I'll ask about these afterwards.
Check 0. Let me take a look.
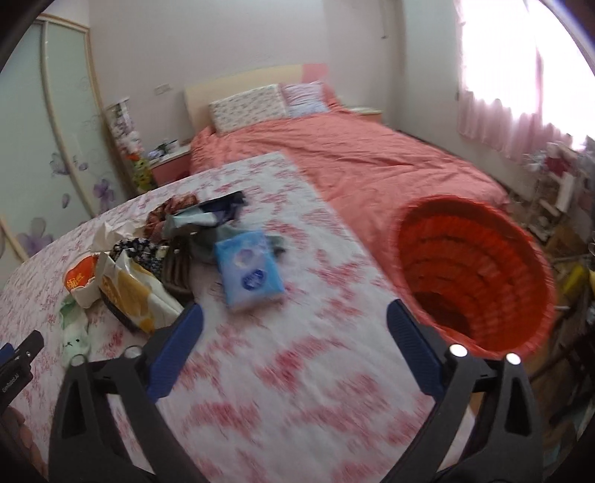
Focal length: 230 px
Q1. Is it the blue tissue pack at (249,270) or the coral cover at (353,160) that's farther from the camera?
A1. The coral cover.

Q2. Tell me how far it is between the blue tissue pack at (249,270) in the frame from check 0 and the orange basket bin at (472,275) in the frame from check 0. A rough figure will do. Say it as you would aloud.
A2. Forty centimetres.

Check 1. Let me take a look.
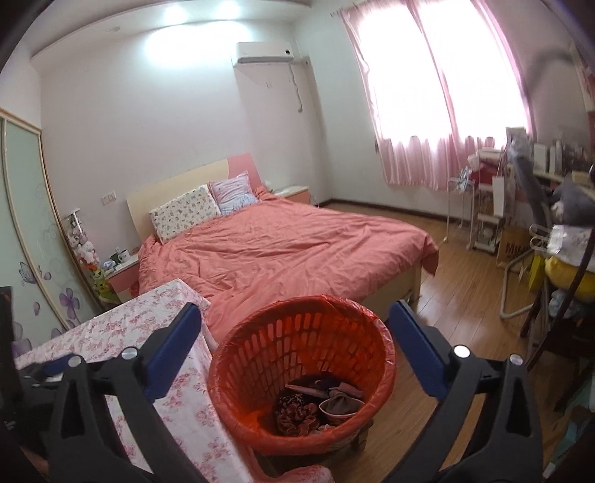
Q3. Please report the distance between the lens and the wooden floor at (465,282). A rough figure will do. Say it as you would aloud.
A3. One hundred twenty-two centimetres.

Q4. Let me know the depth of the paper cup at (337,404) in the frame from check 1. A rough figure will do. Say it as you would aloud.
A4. Thirty-five centimetres.

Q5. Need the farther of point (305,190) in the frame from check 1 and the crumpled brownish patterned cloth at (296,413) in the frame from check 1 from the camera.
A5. Point (305,190) in the frame from check 1.

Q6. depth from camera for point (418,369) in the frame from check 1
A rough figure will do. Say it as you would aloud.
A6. Eight centimetres.

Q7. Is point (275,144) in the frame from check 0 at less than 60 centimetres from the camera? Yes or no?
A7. No.

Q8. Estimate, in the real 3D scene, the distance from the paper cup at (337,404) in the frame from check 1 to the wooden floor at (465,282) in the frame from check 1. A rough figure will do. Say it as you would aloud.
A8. One hundred thirty-eight centimetres.

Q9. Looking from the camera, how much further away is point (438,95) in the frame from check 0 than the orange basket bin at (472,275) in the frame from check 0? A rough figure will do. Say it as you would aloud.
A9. One hundred fifty-two centimetres.

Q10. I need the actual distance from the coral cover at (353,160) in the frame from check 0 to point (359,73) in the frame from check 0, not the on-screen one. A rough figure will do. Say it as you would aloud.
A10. One hundred ninety-seven centimetres.

